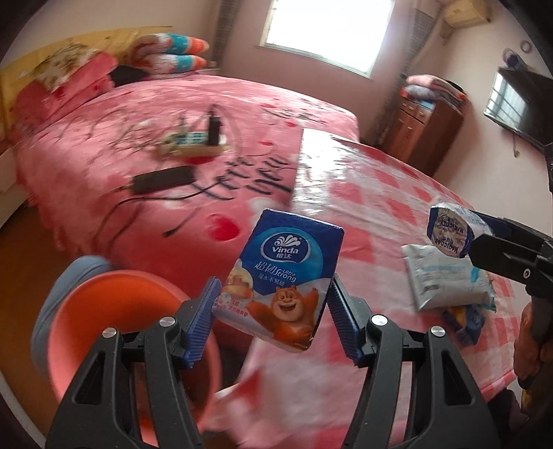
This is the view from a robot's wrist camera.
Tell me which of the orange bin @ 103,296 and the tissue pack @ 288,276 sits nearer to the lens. The tissue pack
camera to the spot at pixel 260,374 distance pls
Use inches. 4.8 in
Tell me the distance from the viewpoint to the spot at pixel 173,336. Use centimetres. 6.8 cm
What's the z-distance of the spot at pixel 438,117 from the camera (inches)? 42.8 in
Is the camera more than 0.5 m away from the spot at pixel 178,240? Nope
